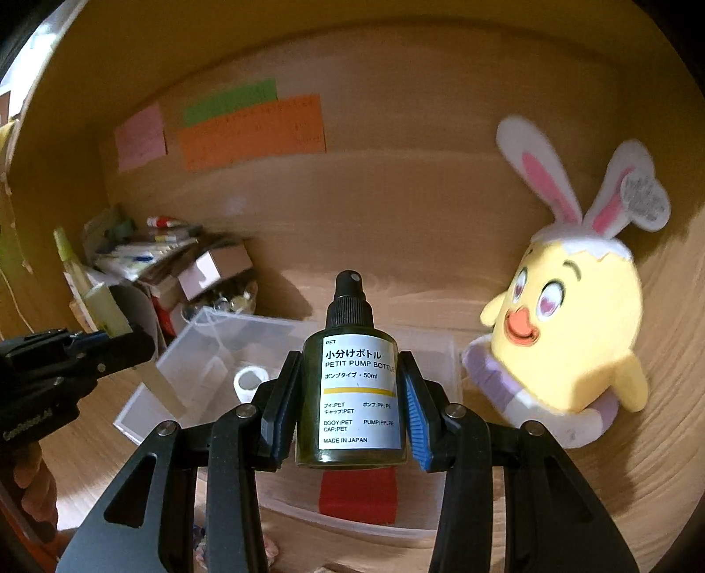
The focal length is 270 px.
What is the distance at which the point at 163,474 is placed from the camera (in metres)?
0.046

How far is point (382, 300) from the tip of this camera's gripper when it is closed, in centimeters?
21.0

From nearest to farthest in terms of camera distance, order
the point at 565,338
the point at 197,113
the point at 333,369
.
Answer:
the point at 333,369, the point at 565,338, the point at 197,113

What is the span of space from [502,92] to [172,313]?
17.68 inches

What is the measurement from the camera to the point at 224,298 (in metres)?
0.310

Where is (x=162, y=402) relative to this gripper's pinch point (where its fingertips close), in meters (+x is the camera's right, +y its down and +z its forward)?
(-0.128, 0.039, 0.015)

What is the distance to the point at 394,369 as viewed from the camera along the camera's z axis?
0.323 feet

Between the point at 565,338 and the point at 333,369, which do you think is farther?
the point at 565,338

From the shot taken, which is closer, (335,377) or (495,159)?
(335,377)

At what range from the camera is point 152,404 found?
0.602 ft

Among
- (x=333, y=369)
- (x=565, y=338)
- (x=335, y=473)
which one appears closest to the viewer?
(x=333, y=369)

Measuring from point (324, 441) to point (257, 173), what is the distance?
0.290 metres

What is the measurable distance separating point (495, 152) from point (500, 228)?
8.0 cm

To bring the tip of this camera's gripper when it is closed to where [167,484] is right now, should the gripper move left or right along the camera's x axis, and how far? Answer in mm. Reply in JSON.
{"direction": "left", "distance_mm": 46}

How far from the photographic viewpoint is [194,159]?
0.284 m

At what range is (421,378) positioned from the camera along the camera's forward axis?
94 millimetres

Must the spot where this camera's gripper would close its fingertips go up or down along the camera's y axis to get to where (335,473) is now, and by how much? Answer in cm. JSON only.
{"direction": "down", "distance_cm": 9.9}

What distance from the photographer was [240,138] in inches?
10.16

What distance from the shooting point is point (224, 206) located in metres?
0.315

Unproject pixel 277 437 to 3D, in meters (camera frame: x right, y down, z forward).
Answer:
(-0.021, 0.043, 0.071)

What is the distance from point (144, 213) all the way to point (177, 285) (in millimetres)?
183

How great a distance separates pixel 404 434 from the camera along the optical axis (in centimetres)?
8.5

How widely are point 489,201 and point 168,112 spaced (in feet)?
1.355

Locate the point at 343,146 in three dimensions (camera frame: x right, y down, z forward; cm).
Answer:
(-0.4, -14.4, 24.3)

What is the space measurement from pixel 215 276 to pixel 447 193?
0.867 ft

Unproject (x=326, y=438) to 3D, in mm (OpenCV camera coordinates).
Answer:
(-7, 46, 76)

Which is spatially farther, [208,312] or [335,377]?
[208,312]
